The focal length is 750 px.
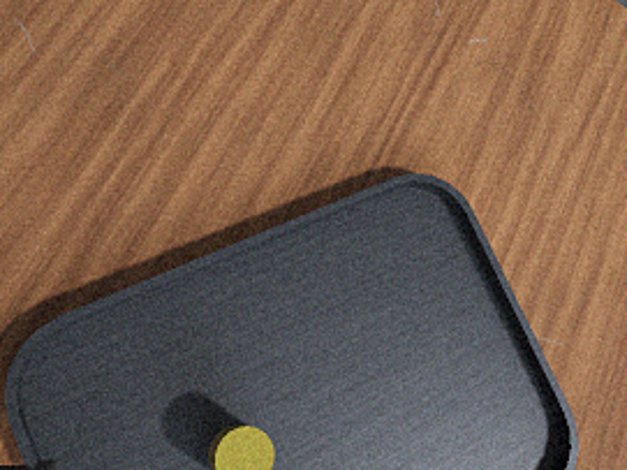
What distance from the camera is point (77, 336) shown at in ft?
0.827

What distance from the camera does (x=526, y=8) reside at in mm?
318

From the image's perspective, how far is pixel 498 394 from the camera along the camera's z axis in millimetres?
275

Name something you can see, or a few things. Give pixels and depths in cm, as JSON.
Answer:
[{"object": "cylinder", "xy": [241, 457], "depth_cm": 23.1}, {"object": "tray", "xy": [352, 413], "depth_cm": 26.3}]

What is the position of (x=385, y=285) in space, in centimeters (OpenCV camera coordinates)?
(2.7, 1.8, 27.5)

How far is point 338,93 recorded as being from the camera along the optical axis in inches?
11.44

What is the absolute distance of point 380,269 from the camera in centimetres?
27.6

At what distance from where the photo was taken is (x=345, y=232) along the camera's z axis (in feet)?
0.906

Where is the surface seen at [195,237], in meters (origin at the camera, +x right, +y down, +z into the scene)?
(-0.039, 0.000, 0.268)

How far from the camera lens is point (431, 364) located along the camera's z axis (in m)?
0.272

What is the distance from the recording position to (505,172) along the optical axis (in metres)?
0.298
